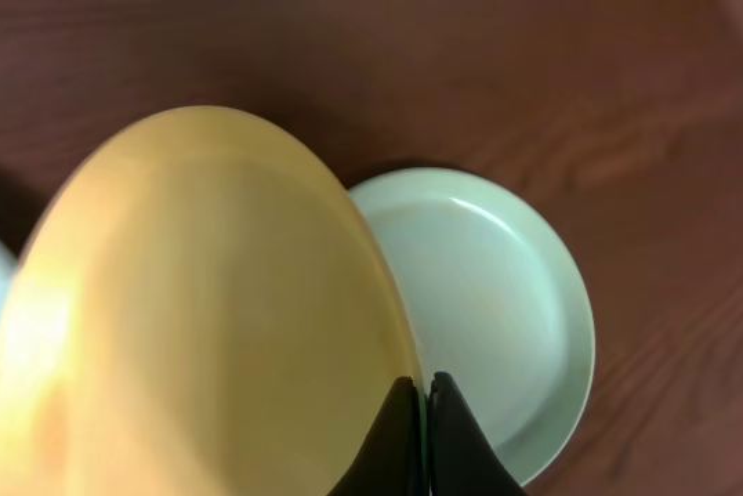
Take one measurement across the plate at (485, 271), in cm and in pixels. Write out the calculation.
True span ≈ 19.0 cm
Edge pixels: (439, 168), (553, 458)
Span in the image = √((553 - 439)² + (458 - 168)²) = 312 px
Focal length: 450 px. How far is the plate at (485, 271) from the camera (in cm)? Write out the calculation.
Distance from the camera = focal length × true span / span in the image = 450 × 19.0 / 312 = 27.4 cm
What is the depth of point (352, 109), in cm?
30.8
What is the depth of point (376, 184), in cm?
28.2
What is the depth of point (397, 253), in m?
0.28
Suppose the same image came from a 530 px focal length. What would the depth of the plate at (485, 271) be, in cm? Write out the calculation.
Distance from the camera = focal length × true span / span in the image = 530 × 19.0 / 312 = 32.3 cm
